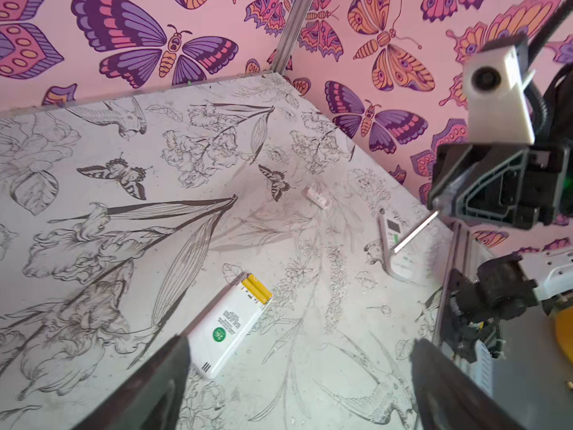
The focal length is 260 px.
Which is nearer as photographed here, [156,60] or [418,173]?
[156,60]

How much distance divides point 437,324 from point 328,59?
0.719 m

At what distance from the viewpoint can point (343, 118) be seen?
2.740 feet

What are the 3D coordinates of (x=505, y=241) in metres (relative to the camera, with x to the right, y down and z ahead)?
(0.626, 0.071, 0.723)

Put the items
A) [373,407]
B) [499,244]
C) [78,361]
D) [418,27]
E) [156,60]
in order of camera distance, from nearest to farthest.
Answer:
[78,361] → [373,407] → [156,60] → [418,27] → [499,244]

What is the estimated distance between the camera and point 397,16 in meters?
0.634

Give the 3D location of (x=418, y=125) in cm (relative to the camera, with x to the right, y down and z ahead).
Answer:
(37.4, -23.8, 71.4)

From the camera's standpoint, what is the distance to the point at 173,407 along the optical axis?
8.9 cm

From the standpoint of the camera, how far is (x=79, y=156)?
40.3 centimetres

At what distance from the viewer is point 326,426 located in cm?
33.7

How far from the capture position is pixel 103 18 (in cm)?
42.7

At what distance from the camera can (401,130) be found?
0.746 metres

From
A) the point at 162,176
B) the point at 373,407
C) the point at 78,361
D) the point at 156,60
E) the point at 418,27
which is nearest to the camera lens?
the point at 78,361

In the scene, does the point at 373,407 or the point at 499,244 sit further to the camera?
the point at 499,244

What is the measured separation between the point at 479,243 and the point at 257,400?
29.33 inches

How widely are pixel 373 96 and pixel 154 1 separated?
56.6 centimetres

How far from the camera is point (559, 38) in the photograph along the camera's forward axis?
1.623ft

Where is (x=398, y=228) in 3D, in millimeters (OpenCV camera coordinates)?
(262, 28, 603)

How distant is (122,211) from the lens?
1.257ft

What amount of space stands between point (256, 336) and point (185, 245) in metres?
0.157

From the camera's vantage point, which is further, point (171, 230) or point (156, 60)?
point (156, 60)

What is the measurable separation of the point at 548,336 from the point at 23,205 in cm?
104.5

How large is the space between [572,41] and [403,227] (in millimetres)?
478
